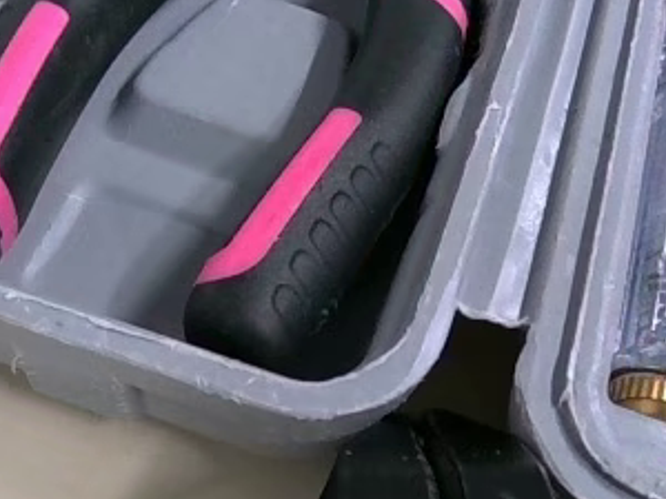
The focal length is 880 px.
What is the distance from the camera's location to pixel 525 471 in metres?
0.074

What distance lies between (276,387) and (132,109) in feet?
0.150

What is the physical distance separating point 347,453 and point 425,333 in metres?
0.015

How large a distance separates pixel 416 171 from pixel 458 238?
13 millimetres

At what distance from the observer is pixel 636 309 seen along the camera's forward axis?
9.4cm

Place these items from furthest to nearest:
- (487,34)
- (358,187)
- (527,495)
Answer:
(487,34) → (358,187) → (527,495)

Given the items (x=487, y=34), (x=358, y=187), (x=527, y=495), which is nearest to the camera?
(x=527, y=495)

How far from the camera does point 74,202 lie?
0.342 ft

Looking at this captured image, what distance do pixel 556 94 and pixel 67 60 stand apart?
0.057 m

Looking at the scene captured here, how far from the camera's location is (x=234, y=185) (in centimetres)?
10.7

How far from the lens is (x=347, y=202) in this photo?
0.301 ft

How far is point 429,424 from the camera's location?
0.270 ft

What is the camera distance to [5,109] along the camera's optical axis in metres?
0.095

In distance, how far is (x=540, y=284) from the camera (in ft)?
0.290

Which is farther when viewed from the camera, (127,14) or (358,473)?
(127,14)

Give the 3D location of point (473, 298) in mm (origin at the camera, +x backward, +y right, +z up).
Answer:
(-88, 14, -5)

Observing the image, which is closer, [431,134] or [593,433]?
[593,433]

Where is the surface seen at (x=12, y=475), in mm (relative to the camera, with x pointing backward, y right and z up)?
(-90, -34, -24)

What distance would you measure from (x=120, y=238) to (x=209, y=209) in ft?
0.036

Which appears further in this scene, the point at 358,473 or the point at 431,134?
the point at 431,134

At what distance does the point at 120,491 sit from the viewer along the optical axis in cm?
9.1

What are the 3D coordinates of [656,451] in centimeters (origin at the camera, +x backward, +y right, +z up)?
(-8.0, 3.1, -1.9)
